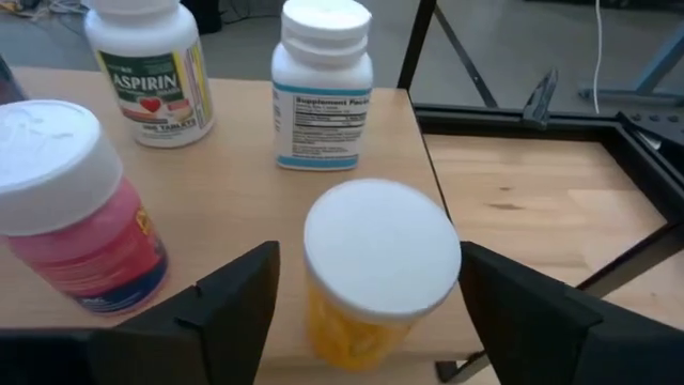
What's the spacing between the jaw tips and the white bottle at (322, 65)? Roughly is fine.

9cm

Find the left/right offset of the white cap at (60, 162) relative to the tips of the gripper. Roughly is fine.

left by 8cm

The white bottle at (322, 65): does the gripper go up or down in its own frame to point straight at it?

up

